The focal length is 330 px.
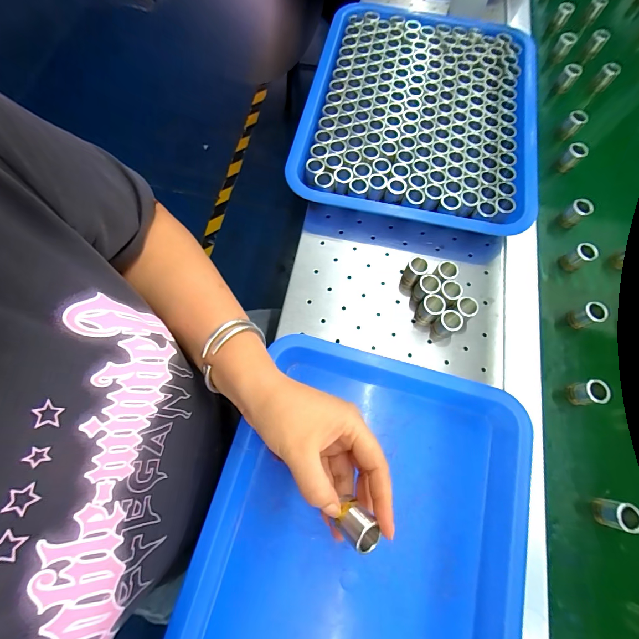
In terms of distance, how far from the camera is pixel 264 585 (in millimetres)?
286

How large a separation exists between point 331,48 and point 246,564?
24.58 inches

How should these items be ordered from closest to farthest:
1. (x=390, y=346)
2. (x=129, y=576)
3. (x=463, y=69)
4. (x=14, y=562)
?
(x=14, y=562) < (x=129, y=576) < (x=390, y=346) < (x=463, y=69)

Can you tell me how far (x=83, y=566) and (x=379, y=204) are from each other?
391 mm

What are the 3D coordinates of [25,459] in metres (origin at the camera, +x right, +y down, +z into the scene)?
(-0.148, 0.071, 0.168)

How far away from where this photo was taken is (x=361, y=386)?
0.350 metres

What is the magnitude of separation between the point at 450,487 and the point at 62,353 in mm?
319

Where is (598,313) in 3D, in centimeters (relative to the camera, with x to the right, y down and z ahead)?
(29.8, -0.7, 35.8)

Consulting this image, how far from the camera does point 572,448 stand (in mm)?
344

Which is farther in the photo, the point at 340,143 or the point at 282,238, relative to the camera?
the point at 282,238

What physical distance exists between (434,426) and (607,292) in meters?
0.278

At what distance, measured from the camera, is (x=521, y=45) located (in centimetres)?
47.6

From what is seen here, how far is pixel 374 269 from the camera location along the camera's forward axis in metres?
0.398

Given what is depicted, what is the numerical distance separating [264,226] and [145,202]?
3.151 feet

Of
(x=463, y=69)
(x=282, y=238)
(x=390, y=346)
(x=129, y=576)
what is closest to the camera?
(x=129, y=576)

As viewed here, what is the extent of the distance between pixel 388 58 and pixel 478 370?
44.2 cm

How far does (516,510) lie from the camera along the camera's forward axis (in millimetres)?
280

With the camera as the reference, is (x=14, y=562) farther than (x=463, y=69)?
No

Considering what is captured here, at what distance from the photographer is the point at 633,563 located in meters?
0.308

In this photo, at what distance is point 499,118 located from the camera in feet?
1.430

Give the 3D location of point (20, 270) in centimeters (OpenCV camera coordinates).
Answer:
(-15.0, -2.5, 16.9)

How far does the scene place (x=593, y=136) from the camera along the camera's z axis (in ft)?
2.664
